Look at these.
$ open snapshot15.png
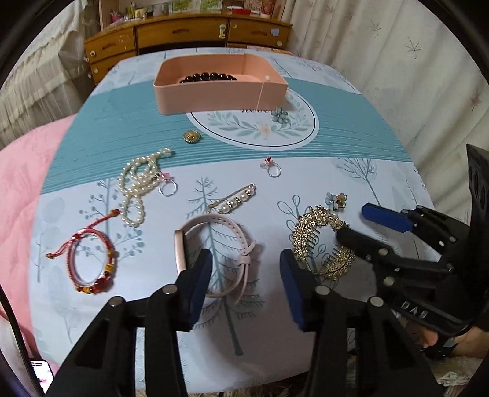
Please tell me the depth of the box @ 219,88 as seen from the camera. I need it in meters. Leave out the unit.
0.201
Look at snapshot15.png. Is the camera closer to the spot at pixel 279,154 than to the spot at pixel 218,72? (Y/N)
Y.
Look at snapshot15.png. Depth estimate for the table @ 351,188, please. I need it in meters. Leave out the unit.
0.205
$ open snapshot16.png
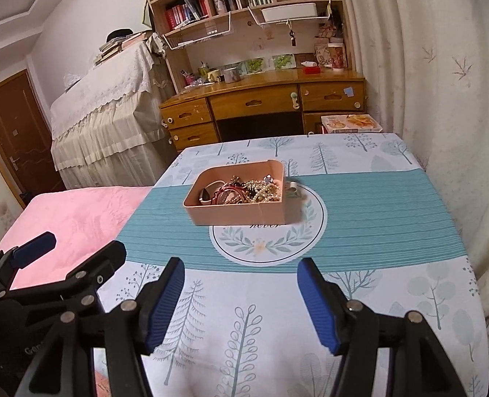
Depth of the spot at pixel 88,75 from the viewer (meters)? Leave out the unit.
1.302
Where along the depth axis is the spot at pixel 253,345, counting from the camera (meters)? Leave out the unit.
0.218
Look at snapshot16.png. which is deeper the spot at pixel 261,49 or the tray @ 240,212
spot at pixel 261,49
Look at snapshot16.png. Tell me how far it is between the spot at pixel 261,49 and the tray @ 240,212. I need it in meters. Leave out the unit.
1.464
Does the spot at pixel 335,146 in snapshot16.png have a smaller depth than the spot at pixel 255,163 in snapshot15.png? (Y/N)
N.
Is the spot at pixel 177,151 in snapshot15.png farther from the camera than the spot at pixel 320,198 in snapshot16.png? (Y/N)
N.
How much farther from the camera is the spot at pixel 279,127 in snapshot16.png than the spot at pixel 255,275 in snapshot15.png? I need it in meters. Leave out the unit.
1.098
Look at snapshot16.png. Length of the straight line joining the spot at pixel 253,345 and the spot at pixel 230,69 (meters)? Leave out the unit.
1.333
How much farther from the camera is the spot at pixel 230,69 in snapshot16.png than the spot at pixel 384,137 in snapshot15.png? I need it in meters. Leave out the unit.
0.875
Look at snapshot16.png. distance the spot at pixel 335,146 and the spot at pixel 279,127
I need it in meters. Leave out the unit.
0.788
